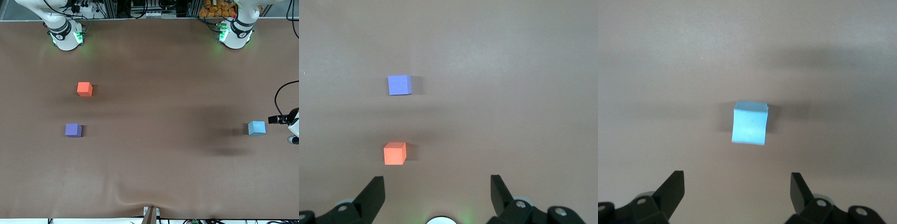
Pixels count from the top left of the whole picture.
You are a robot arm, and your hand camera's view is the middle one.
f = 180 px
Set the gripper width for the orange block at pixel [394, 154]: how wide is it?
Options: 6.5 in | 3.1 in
3.1 in
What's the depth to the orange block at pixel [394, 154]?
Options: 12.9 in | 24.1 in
24.1 in
